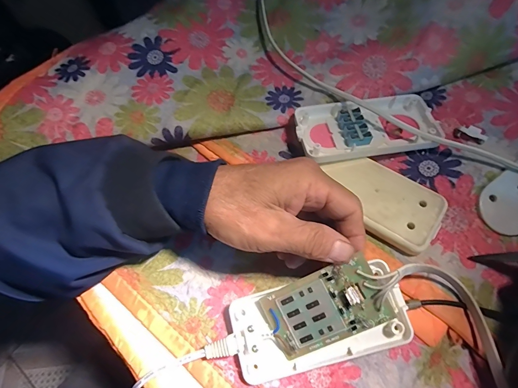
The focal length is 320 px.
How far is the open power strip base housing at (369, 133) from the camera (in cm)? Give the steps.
Endpoints: (297, 138), (437, 121)
Actual span ≈ 12.8 cm
Span in pixels = √((437 − 297)² + (138 − 121)²) = 141 px
Distance = focal length × actual span ÷ span in pixels = 320 × 12.8 ÷ 141 = 29.0 cm
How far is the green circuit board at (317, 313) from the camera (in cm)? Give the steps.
Endpoints: (265, 320), (372, 271)
Actual span ≈ 8.4 cm
Span in pixels = √((372 − 265)² + (320 − 271)²) = 118 px
Distance = focal length × actual span ÷ span in pixels = 320 × 8.4 ÷ 118 = 22.8 cm
